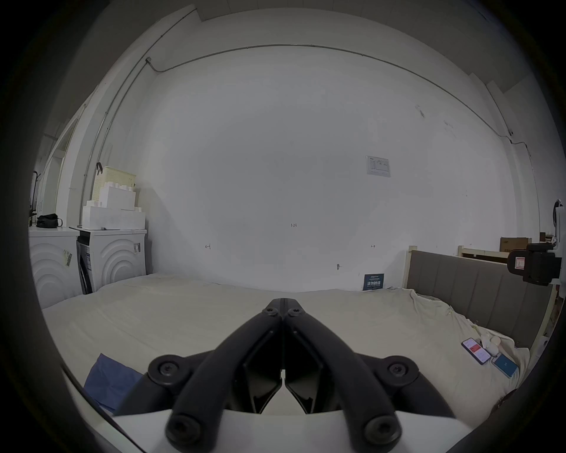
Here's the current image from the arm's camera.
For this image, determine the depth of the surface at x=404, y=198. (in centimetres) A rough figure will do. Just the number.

112

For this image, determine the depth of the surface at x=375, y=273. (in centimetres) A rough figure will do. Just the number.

113

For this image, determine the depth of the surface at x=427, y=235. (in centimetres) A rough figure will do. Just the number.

110

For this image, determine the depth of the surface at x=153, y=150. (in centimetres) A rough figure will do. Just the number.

124

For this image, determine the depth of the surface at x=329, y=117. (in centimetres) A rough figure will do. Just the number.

116

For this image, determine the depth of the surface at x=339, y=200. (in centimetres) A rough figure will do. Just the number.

115

